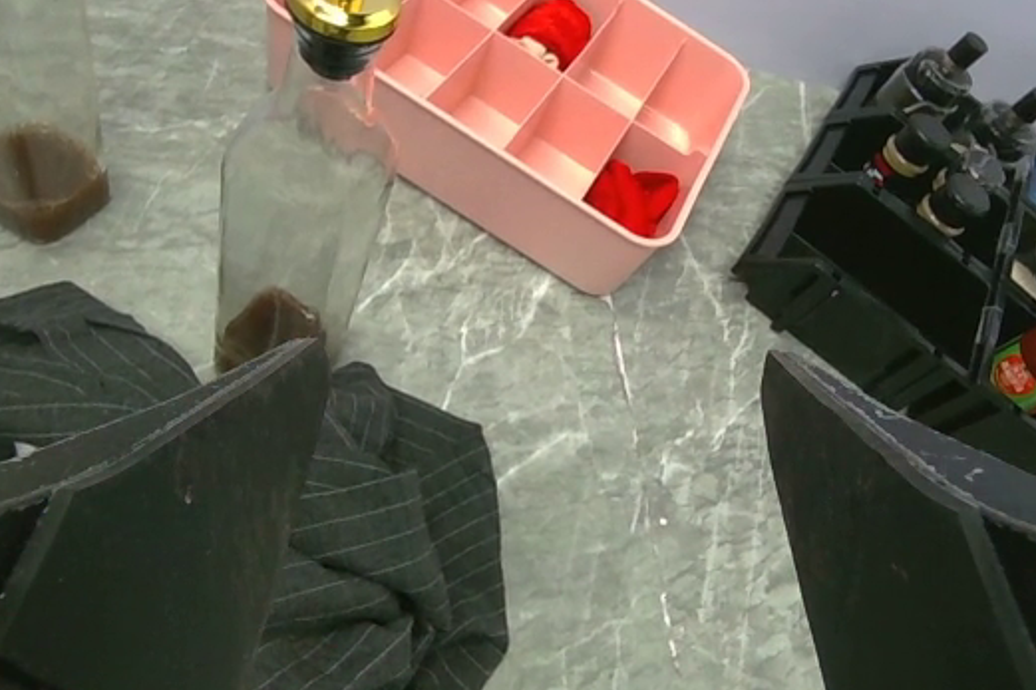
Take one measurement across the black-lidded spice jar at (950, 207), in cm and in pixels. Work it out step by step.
Actual size: about 4.7 cm
Endpoints: (932, 223), (980, 184)
Apparent size = sqrt((980 - 932)^2 + (223 - 184)^2) = 62 px
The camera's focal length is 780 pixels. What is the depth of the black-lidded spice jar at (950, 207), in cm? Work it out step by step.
Distance = focal length * actual size / apparent size = 780 * 4.7 / 62 = 59.1 cm
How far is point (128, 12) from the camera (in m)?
0.529
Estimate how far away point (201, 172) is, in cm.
48.5
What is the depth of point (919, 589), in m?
0.081
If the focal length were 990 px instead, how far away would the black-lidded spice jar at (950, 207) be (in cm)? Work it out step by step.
Distance = focal length * actual size / apparent size = 990 * 4.7 / 62 = 75.0 cm
